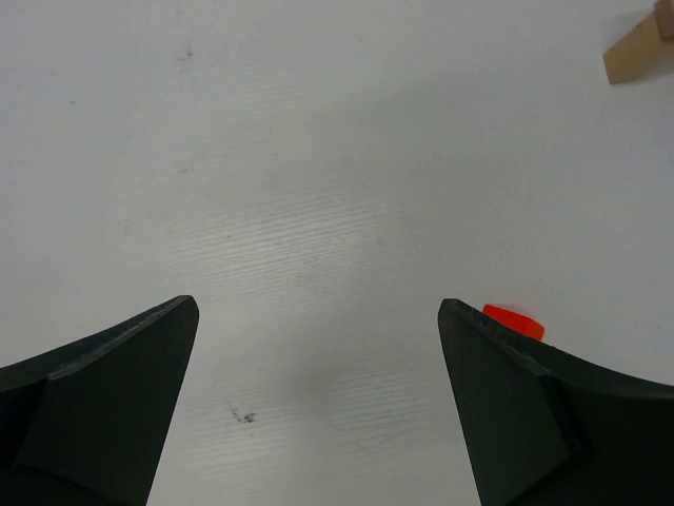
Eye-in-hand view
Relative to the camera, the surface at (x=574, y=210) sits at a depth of 30 cm.
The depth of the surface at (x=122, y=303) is 30 cm.
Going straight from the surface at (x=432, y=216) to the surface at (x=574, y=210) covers 11 cm.
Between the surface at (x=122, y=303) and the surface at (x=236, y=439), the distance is 13 cm.
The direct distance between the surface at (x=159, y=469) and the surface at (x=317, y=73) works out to 31 cm.
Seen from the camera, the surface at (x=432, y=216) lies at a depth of 30 cm.
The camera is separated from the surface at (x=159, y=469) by 29 cm.
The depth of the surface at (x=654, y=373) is 29 cm.
